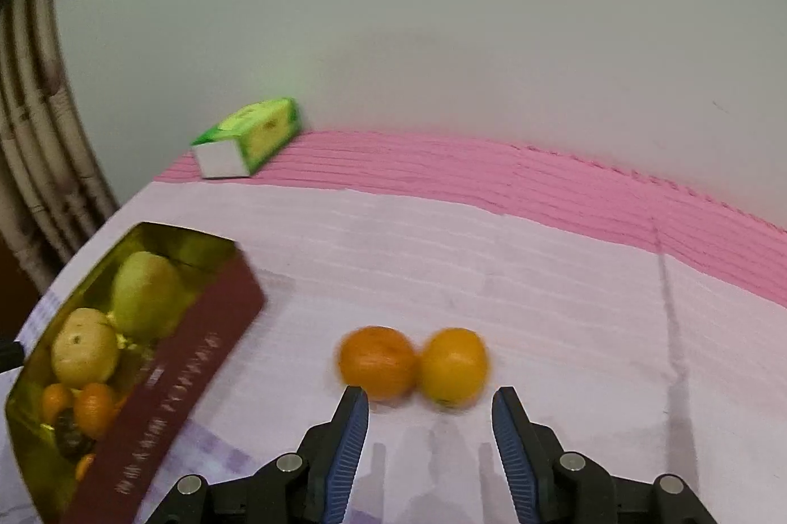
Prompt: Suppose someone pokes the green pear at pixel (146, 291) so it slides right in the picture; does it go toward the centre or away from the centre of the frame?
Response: Toward the centre.

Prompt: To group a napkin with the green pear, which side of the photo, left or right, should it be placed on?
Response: Left.

